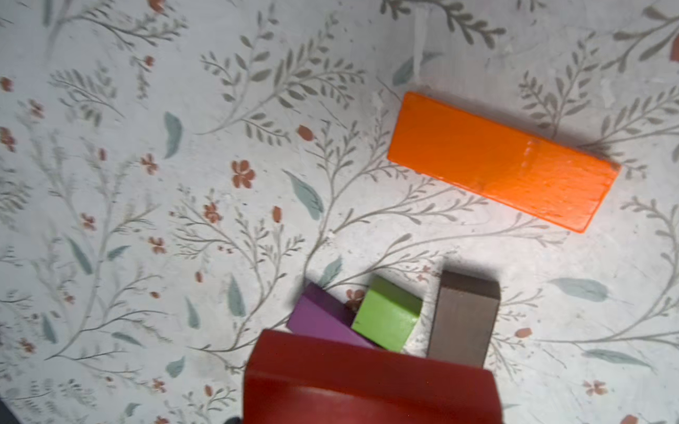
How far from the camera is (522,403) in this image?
0.188 meters

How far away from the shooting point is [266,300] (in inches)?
9.24

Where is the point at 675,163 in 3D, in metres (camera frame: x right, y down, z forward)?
(0.136, -0.018, 0.132)

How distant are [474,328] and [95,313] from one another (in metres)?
0.305

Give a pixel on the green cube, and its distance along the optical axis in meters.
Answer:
[385, 313], 0.187 meters

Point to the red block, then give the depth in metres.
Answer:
[369, 409], 0.078 metres

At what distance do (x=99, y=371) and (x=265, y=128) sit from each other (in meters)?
0.290

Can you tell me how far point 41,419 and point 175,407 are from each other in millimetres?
222

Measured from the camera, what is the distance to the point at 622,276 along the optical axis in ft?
0.494

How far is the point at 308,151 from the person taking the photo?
19.2 centimetres

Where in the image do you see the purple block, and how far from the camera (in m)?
(322, 321), 0.205 m

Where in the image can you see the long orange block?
(504, 158)

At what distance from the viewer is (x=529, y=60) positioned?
0.142m

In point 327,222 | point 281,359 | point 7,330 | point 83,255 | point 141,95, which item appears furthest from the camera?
point 7,330

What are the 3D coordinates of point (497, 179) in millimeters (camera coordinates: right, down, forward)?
(68, -13, 146)

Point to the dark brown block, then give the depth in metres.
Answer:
[462,319], 0.172 metres

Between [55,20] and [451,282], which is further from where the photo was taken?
[55,20]

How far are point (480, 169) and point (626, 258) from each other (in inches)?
3.10

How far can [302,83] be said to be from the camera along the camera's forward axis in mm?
182

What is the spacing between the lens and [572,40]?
0.135 meters

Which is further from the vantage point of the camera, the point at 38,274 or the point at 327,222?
the point at 38,274

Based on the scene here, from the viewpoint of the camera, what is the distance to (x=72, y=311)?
1.051ft
